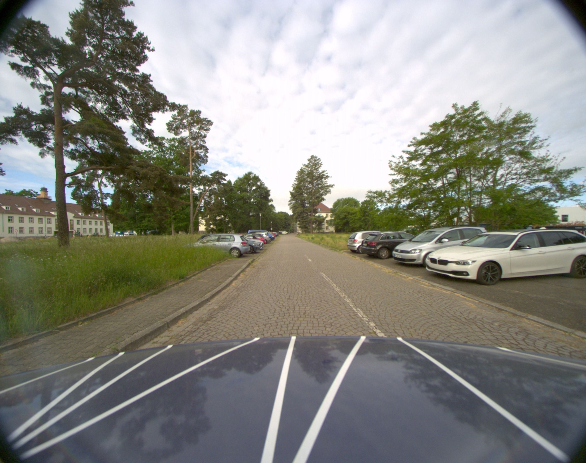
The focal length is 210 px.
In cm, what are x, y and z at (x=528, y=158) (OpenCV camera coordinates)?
(1646, -530, 1449)

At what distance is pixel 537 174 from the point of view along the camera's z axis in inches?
548

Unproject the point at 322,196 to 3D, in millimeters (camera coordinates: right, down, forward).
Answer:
(10153, -13057, 72677)

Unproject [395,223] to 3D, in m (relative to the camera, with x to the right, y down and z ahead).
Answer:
(7.72, -0.82, 15.68)

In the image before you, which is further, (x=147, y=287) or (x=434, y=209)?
(x=434, y=209)

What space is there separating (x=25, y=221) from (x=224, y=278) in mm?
118743

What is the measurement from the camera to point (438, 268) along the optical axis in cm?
631

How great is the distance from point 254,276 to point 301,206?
7010 centimetres

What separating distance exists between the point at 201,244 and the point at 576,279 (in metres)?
12.9

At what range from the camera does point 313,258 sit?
1250 centimetres

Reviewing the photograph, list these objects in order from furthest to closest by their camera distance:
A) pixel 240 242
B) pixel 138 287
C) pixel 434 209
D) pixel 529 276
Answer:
pixel 434 209 > pixel 240 242 > pixel 529 276 > pixel 138 287

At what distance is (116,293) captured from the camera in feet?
14.8

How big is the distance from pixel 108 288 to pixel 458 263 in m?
8.85

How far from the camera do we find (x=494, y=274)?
18.4 feet

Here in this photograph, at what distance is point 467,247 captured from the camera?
708 cm

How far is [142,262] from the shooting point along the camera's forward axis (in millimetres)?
5782

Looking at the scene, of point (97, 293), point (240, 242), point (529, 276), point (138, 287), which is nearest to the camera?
point (97, 293)

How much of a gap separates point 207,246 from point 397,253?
910 cm

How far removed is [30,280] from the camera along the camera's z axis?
4.27 meters

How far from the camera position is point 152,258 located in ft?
20.0

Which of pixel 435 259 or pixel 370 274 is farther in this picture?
pixel 370 274

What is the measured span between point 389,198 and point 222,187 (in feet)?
166

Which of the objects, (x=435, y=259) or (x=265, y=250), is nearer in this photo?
(x=435, y=259)
